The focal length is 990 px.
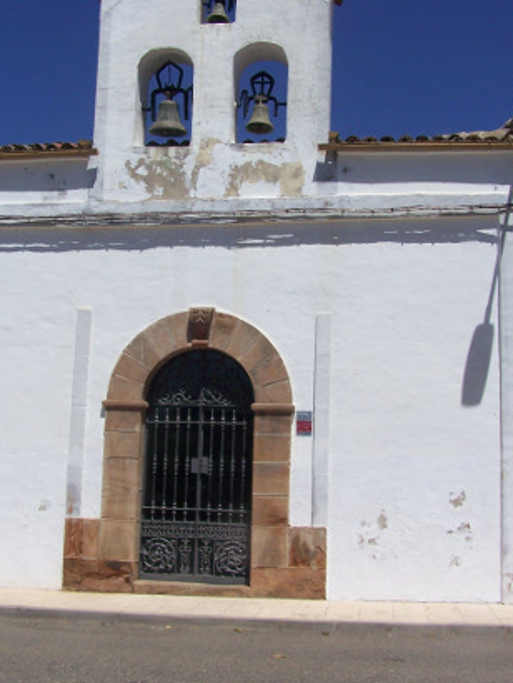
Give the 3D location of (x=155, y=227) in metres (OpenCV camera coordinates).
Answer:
(-1.11, -1.26, 10.91)

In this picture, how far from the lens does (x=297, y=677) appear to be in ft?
22.6

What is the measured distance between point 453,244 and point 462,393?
1588 millimetres

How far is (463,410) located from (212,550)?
3.00 meters

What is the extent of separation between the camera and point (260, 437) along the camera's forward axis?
1037 cm

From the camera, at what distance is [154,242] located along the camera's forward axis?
35.8ft

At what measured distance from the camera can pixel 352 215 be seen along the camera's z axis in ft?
34.5

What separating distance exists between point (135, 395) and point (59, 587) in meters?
2.18

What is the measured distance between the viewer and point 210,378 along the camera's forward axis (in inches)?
424

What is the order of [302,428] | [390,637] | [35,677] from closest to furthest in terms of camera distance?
1. [35,677]
2. [390,637]
3. [302,428]

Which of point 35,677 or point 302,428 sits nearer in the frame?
point 35,677

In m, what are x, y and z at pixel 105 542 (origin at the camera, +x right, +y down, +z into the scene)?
(-1.59, 2.11, 10.45)

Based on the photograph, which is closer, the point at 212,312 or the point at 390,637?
the point at 390,637

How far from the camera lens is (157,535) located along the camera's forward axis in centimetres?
1056

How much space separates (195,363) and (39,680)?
15.6ft

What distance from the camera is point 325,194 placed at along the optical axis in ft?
35.1

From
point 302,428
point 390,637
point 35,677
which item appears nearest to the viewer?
point 35,677

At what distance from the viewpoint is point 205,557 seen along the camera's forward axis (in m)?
10.5

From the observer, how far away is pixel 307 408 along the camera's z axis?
10376mm

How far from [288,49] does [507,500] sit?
540 centimetres

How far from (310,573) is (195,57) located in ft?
19.1

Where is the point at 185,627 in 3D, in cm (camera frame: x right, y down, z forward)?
(-64, 256, 890)

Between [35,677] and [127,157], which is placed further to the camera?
[127,157]
